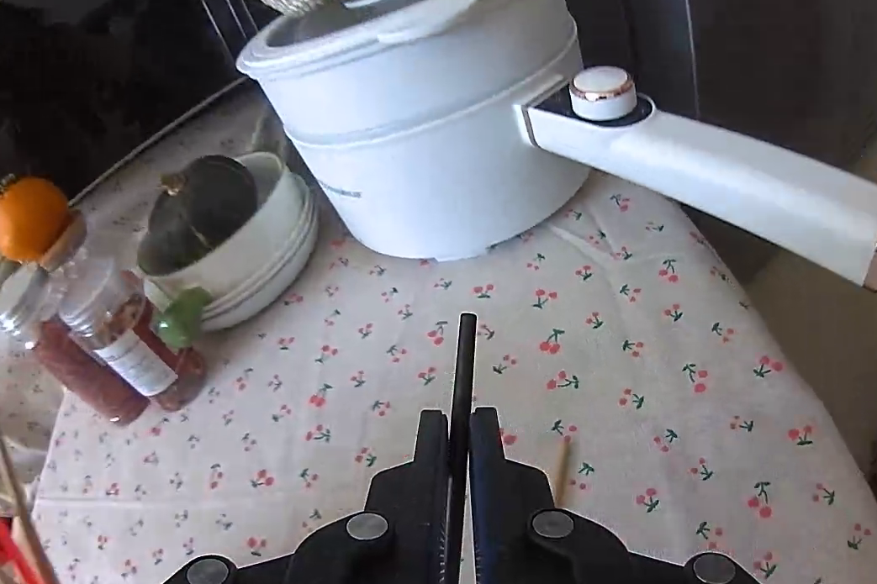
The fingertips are 12.6 centimetres off the tabletop.
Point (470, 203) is 5.2 centimetres above the tabletop.
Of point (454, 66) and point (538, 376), point (454, 66) is higher.
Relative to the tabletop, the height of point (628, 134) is 10.4 centimetres.
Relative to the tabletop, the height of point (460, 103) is 12.1 centimetres.
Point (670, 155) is 10.0 centimetres above the tabletop.
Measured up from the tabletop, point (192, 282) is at 6.6 centimetres.
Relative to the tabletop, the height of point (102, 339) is 8.6 centimetres.
